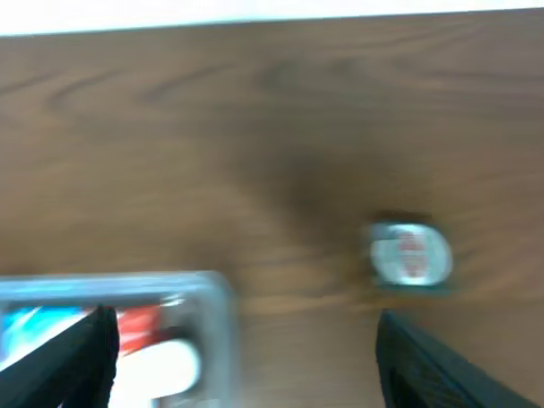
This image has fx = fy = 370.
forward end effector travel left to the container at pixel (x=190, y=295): 20 centimetres
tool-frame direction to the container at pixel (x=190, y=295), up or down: down
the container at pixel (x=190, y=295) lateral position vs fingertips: left by 5 centimetres
